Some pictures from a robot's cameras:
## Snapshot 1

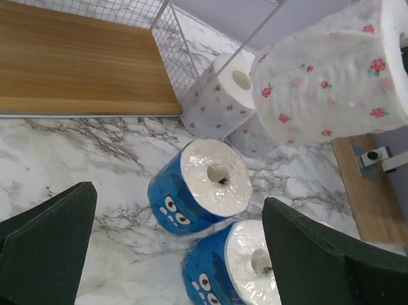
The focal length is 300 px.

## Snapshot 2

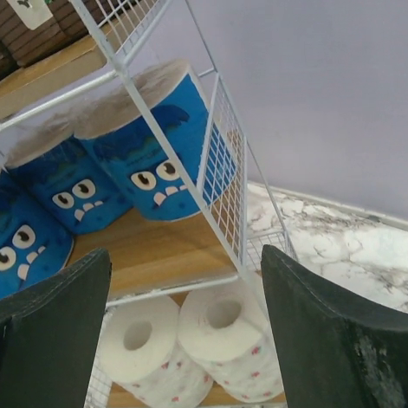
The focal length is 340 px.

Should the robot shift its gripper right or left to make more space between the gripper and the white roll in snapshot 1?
left
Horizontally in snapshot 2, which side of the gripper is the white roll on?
left
